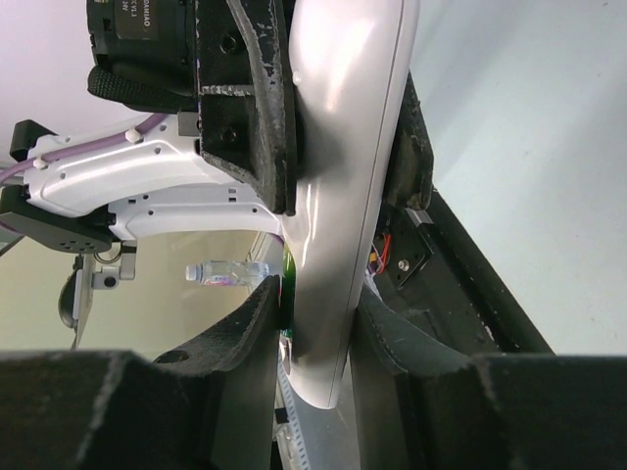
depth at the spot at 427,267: 44.5 cm.
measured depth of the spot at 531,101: 34.7 cm.
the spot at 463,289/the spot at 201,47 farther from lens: The spot at 463,289.
